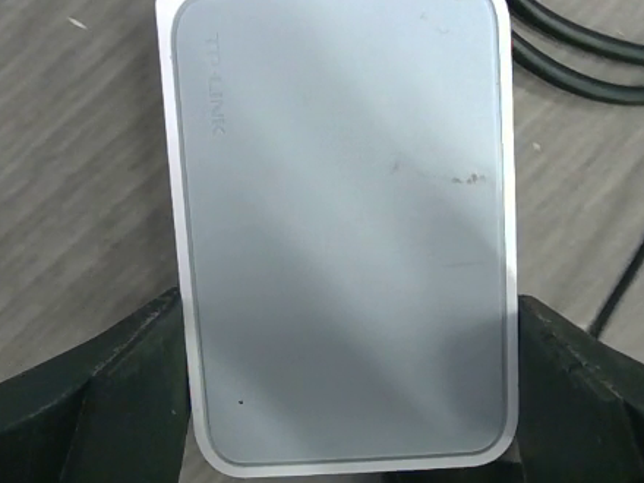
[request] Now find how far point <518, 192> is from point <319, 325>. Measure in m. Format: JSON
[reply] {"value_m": 0.066}
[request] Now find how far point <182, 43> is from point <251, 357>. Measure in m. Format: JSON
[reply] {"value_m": 0.064}
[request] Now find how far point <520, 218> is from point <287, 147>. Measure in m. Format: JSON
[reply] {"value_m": 0.069}
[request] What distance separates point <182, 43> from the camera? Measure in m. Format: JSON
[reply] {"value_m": 0.123}
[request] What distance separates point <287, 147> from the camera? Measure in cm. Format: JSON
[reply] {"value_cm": 12.5}
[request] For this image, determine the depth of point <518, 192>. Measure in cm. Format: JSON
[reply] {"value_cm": 16.0}
